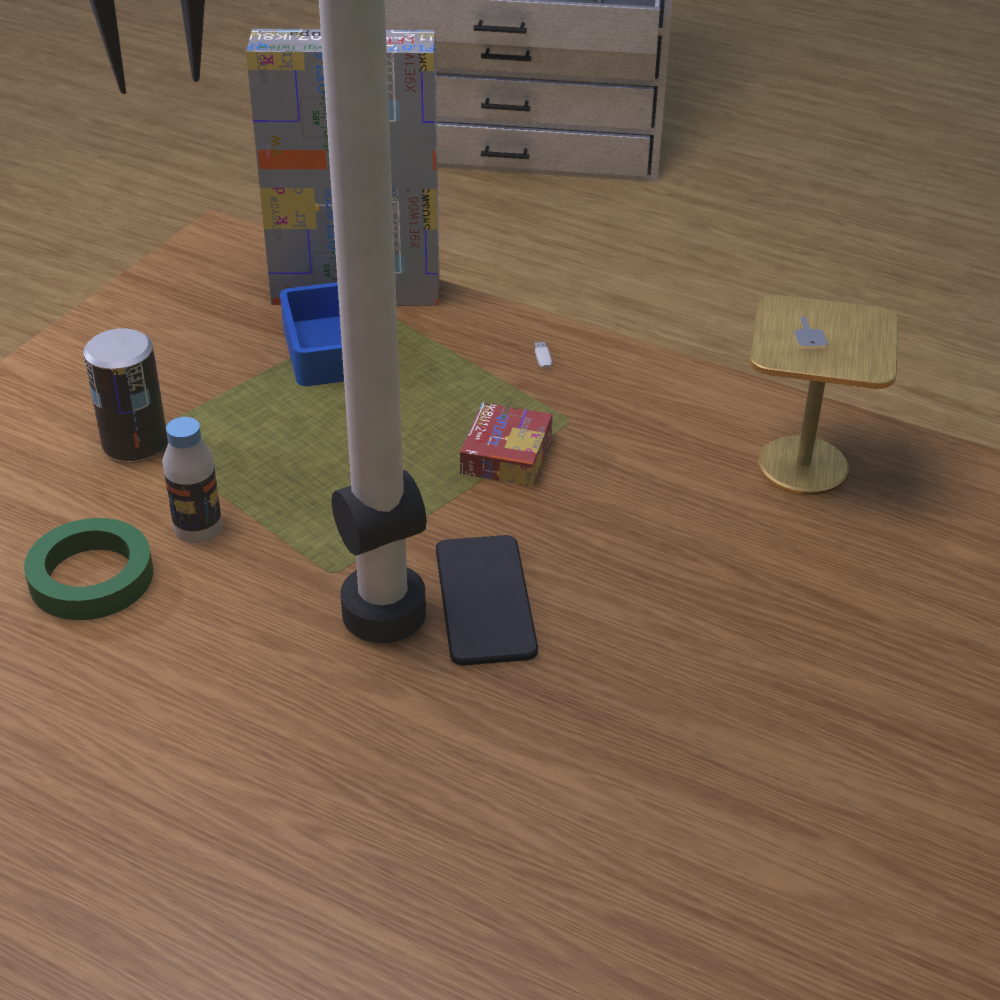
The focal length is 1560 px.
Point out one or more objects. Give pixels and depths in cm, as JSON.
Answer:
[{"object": "box", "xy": [506, 444], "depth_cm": 154.5}]

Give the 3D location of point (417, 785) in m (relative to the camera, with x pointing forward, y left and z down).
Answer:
(1.253, 0.066, 0.229)

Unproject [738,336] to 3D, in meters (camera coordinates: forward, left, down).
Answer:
(2.881, -0.441, -0.302)

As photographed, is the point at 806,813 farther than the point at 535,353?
No

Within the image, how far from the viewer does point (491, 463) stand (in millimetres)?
1535

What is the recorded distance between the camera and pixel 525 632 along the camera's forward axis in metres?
1.38

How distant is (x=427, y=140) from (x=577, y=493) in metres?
0.42

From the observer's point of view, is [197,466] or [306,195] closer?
[197,466]

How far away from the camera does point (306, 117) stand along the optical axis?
1.64m

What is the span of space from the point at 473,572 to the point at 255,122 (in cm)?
55.8

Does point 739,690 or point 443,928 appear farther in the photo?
point 739,690

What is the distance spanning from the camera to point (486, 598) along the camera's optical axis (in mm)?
1408

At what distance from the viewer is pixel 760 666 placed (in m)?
1.36

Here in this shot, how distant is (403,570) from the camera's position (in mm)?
1352

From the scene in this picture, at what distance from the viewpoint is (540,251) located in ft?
10.18

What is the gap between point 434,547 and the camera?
147.2cm

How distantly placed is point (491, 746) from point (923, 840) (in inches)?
13.77

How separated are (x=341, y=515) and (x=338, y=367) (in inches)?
15.04
